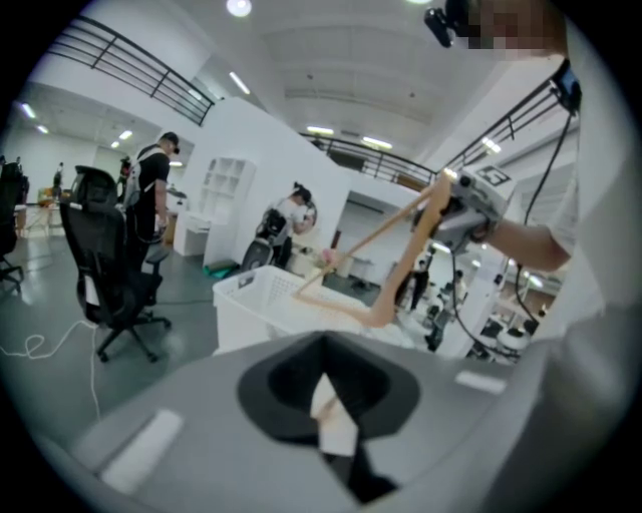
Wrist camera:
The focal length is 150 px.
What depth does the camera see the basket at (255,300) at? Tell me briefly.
It's roughly 0.45 m from the lens.
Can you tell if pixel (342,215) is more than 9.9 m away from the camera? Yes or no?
No.
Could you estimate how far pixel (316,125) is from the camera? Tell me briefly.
5.58 m or so.
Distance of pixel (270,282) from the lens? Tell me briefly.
0.50 m, roughly.
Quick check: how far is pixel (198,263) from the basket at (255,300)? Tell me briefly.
About 2.48 m, straight-line.
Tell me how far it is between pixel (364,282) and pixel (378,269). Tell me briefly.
0.71 m or so.
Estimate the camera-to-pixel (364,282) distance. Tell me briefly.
The depth is 4.28 m.
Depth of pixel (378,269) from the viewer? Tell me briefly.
Looks like 4.58 m.
